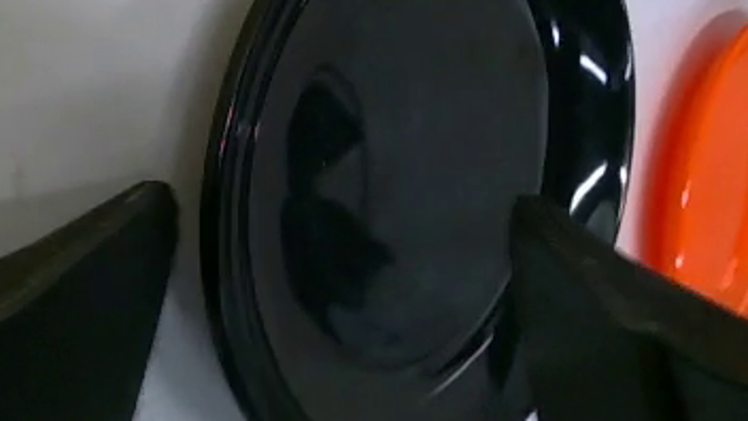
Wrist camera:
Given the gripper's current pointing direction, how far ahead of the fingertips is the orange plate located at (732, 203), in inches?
4.4 in
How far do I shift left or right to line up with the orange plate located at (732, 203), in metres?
0.159 m to the right
